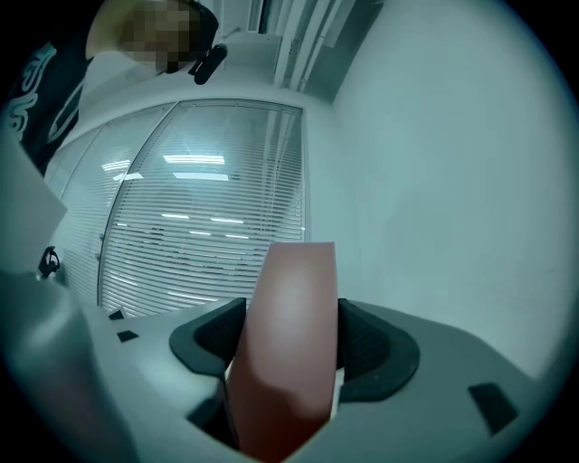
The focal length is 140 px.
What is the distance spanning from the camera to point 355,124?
70.5 centimetres

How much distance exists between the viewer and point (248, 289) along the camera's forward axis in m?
0.529

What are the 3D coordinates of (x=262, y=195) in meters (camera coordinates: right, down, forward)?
(-0.136, -0.178, 0.657)

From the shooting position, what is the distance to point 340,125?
0.873m

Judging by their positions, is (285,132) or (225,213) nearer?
(225,213)

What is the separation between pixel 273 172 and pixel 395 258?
2.309 feet

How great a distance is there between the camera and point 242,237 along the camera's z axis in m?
0.582

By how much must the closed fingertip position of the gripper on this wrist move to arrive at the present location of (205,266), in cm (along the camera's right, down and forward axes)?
(-34.7, 9.2, 40.5)

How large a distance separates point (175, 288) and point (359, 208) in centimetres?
96.0

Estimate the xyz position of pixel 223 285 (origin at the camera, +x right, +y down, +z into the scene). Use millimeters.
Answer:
(-277, 221, 510)

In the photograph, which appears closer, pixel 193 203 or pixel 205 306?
pixel 205 306

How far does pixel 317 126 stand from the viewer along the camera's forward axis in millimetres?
863

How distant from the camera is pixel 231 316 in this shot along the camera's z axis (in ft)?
0.224

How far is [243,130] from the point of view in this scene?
747mm

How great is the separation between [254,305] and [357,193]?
783 millimetres

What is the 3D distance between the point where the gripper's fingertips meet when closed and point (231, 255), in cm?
50.9

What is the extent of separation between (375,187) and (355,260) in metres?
0.366

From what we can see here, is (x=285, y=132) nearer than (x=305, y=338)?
No

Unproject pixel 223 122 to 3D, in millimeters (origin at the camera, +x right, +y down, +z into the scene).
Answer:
(-455, -749, 736)

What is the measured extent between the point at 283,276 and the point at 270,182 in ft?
2.185

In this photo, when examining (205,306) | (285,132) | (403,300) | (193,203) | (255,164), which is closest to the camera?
(205,306)

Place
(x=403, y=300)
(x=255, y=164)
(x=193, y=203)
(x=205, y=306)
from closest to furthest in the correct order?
1. (x=205, y=306)
2. (x=403, y=300)
3. (x=193, y=203)
4. (x=255, y=164)

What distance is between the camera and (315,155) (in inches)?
29.96

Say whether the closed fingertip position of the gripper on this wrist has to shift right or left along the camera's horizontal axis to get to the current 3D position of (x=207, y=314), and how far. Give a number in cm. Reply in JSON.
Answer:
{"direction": "left", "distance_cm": 3.3}

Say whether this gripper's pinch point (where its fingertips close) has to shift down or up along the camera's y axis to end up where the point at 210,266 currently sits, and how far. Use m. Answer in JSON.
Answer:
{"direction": "down", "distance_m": 0.092}

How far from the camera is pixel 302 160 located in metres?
0.769

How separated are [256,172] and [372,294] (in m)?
0.826
